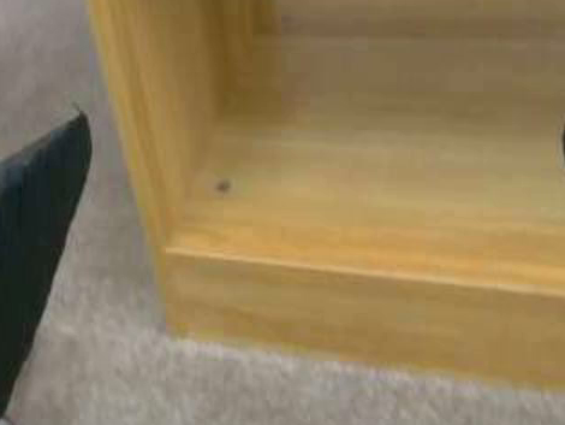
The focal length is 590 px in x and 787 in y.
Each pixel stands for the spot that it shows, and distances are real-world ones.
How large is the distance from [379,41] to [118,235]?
0.345 m

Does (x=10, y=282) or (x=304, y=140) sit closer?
(x=10, y=282)

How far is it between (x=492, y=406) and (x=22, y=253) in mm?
459

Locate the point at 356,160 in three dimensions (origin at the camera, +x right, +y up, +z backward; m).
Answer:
(0.069, 0.036, -0.541)

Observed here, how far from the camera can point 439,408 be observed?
0.494 meters

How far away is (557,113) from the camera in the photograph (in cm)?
54.5

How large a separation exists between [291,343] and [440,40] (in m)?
0.314

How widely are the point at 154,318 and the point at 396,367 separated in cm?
24.1

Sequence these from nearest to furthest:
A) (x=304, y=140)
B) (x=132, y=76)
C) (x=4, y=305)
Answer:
1. (x=4, y=305)
2. (x=132, y=76)
3. (x=304, y=140)

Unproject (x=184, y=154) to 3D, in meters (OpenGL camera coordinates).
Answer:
(-0.089, 0.040, -0.530)

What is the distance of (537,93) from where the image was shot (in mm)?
570

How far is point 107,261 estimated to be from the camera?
2.134 feet

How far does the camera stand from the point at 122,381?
21.88 inches

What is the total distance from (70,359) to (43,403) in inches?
1.55

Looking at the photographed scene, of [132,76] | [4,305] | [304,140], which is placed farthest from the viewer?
[304,140]

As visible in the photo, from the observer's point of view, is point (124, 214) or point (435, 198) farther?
point (124, 214)

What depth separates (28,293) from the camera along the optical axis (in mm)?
100

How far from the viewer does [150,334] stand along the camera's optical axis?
0.583 m

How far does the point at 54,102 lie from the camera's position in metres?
0.855

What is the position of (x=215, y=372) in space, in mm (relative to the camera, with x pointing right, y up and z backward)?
(-61, -110, -546)

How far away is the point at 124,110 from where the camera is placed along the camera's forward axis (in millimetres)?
437

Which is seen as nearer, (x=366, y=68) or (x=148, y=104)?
(x=148, y=104)

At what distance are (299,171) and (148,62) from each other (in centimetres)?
16.4
